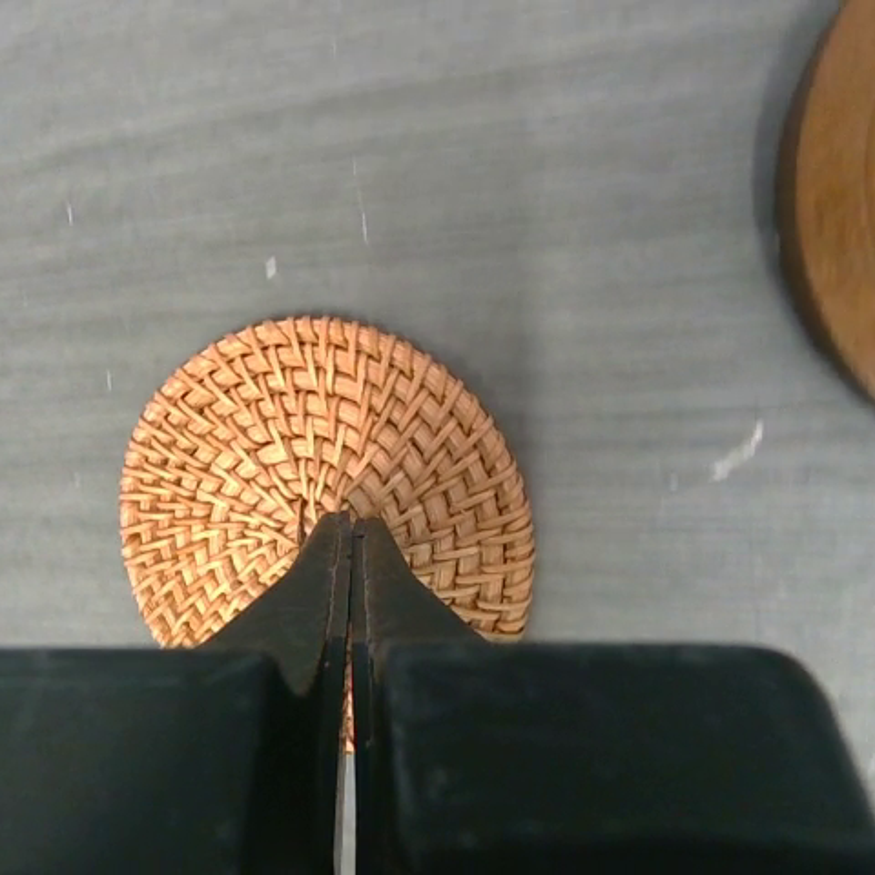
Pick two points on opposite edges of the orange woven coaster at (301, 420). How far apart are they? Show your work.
Physical size ~ 9.1 cm
Edge pixels: (121, 484), (519, 475)
Apparent size = sqrt((519 - 121)**2 + (484 - 475)**2) = 398 px
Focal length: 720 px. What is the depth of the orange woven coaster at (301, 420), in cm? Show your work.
Distance from the camera = focal length * physical size / apparent size = 720 * 9.1 / 398 = 16.5 cm
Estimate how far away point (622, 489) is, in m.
0.141
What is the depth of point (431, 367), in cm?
14.5
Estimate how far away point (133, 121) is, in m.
0.161
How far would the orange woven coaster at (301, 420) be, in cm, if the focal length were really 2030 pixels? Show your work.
Distance from the camera = focal length * physical size / apparent size = 2030 * 9.1 / 398 = 46.4 cm
